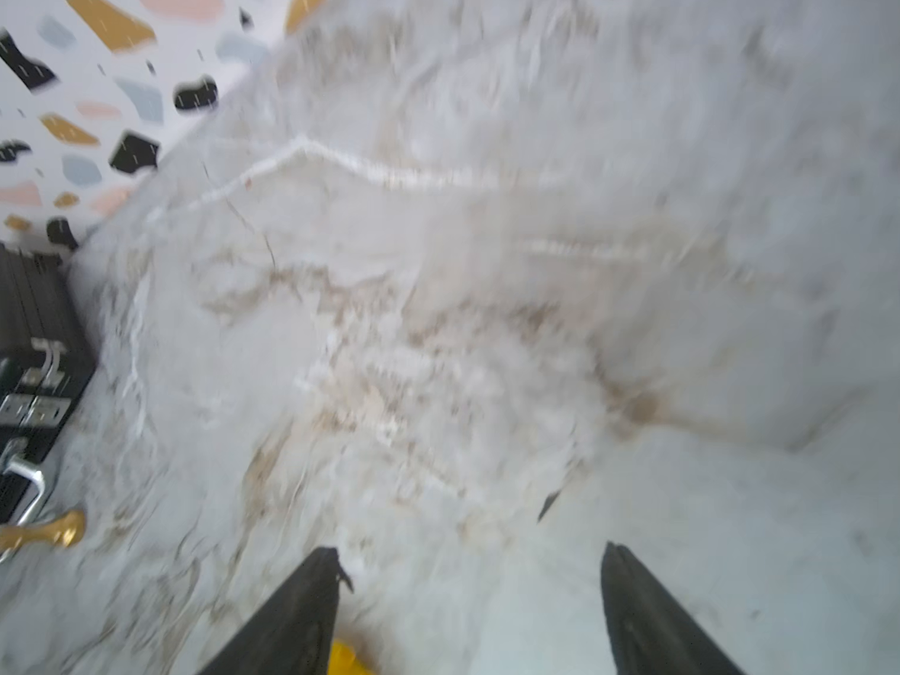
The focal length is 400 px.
Looking at the image, does the black case at (5,359) sit to the right of the end effector? Write 1 for yes and 0 for no.
Answer:
0
Camera-to-black case at (5,359) range?
Answer:
326 millimeters
